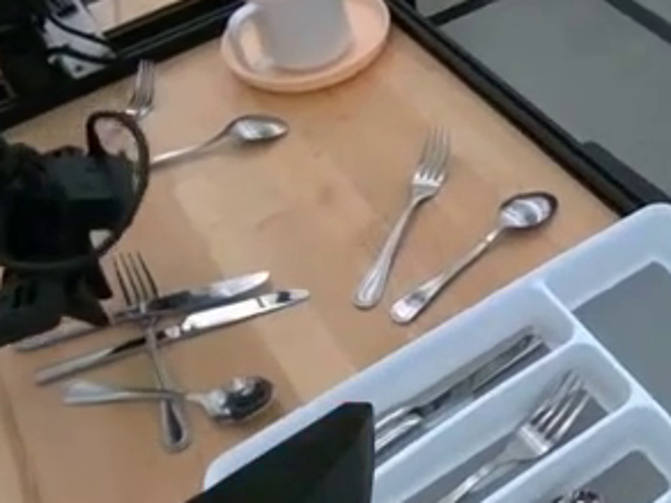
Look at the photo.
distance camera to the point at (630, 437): 44.0 cm
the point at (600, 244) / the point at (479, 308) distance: 10.5 cm
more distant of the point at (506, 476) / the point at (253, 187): the point at (253, 187)
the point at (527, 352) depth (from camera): 51.2 cm
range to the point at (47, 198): 52.0 cm
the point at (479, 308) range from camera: 50.9 cm
